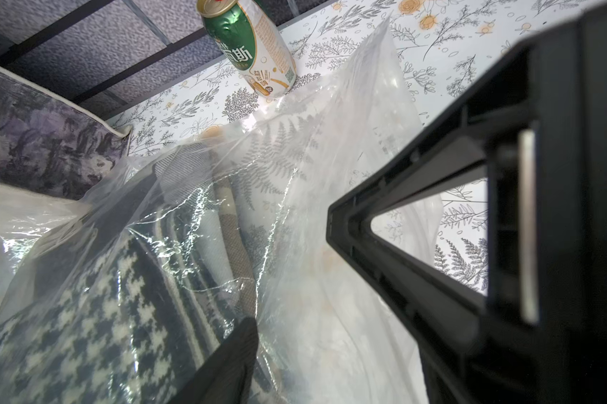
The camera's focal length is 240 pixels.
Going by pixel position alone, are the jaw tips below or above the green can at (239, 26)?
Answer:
In the image, the jaw tips are below the green can at (239, 26).
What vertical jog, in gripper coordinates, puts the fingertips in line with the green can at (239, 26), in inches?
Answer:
Shift 4.6 inches up.
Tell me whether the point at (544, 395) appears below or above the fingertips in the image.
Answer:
In the image, the point at (544, 395) is below the fingertips.
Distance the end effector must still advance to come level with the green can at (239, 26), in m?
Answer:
About 0.213 meters, forward only.
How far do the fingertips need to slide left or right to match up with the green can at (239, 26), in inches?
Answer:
Roughly 3.6 inches to the left.
